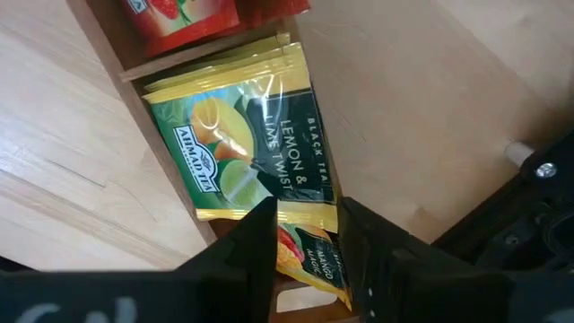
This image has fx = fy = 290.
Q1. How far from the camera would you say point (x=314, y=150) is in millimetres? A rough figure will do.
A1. 105 mm

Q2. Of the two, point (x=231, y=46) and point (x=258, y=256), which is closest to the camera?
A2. point (x=258, y=256)

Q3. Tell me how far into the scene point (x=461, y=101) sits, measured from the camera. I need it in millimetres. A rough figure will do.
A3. 166 mm

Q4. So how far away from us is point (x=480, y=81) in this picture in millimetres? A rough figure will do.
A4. 160 mm

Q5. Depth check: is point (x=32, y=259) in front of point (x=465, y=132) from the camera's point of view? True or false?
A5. false

